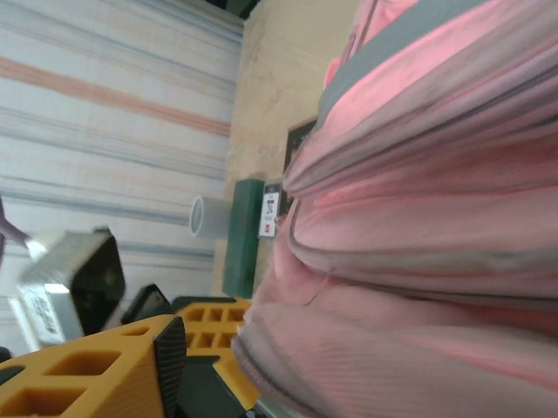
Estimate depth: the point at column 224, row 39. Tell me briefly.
The point at column 224, row 39 sits 76.0 cm from the camera.
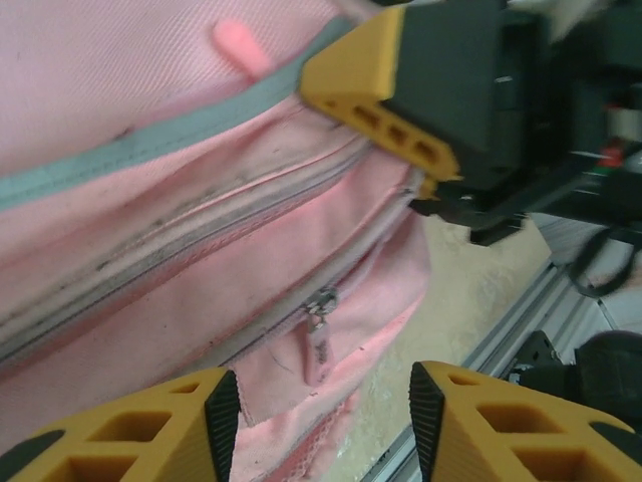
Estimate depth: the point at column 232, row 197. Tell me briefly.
The point at column 232, row 197 sits 11.8 cm from the camera.
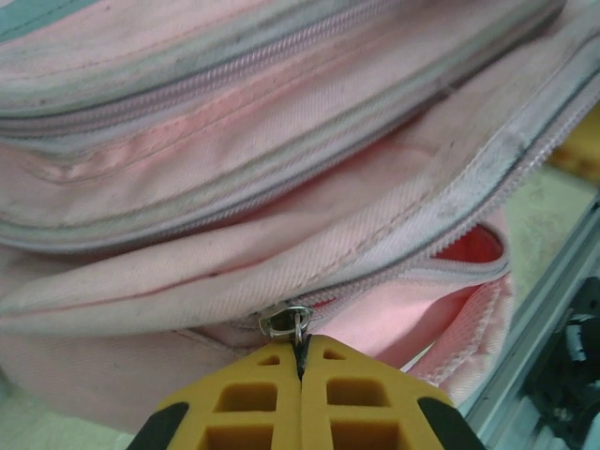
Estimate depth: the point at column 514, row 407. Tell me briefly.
The point at column 514, row 407 sits 31.9 cm from the camera.
